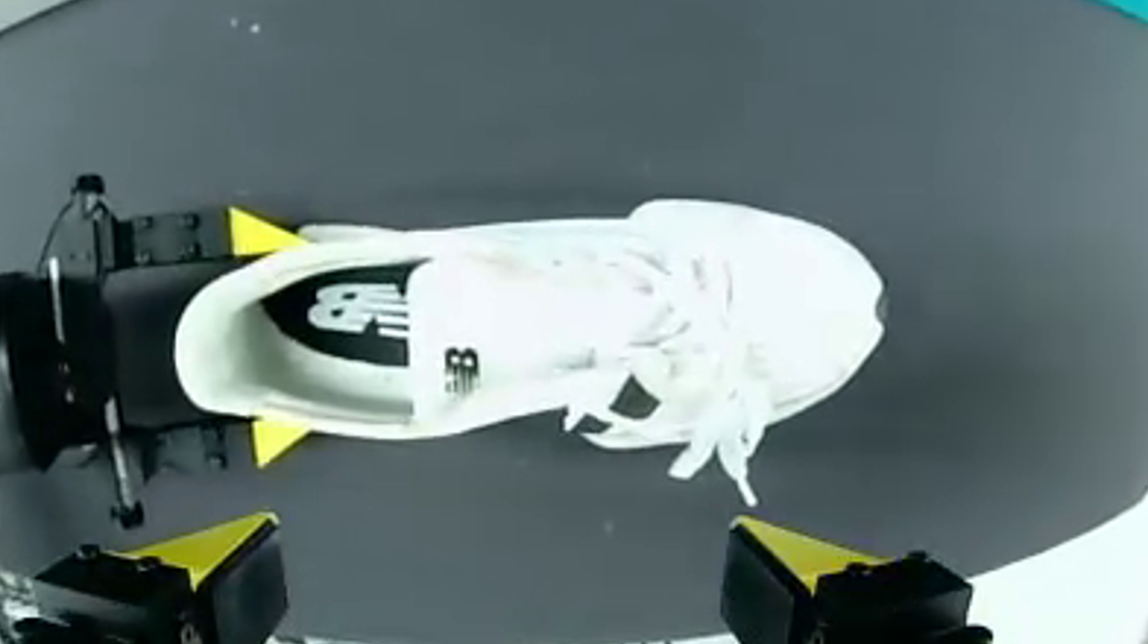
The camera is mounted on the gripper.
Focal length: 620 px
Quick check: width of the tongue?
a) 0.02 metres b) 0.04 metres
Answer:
b
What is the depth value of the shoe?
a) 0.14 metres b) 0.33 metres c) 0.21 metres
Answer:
c
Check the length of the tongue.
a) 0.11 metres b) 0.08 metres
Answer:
b
